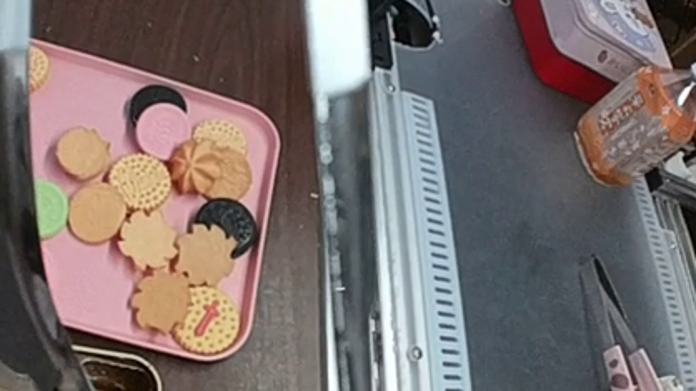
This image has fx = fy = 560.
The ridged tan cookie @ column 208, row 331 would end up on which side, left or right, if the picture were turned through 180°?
right

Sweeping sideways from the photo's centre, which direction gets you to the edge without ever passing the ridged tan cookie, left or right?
right

